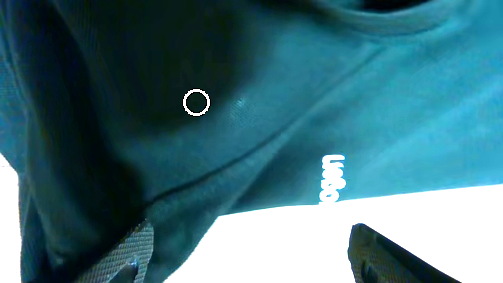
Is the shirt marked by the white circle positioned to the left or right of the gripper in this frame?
With the gripper as reference, the shirt marked by the white circle sits to the left.
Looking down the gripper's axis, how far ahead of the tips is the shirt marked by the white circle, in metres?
Moving straight along its axis, the tool tip reaches the level of the shirt marked by the white circle after 0.046 m.
